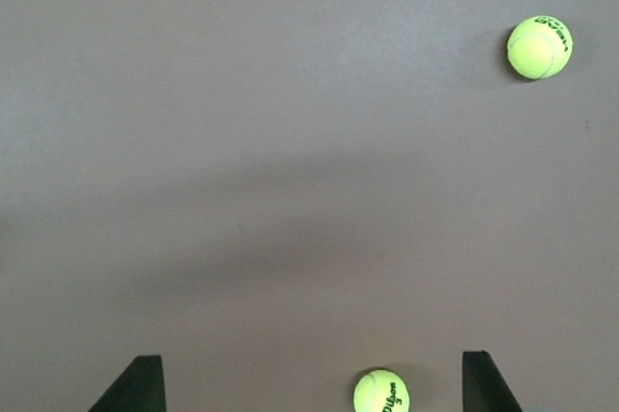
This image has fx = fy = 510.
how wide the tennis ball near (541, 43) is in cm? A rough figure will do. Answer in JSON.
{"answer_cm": 7}
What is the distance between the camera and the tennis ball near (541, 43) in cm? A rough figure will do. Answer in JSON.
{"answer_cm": 53}
